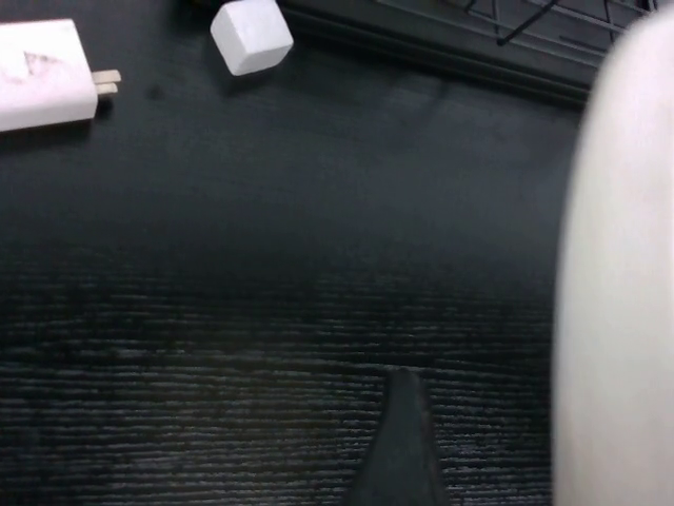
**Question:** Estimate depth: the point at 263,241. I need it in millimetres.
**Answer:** 376mm.

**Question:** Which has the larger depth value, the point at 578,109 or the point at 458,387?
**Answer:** The point at 578,109.

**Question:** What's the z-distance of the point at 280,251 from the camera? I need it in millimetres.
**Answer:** 379mm.

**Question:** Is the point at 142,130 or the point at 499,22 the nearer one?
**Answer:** The point at 142,130.

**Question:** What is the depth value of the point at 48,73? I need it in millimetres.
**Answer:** 319mm.

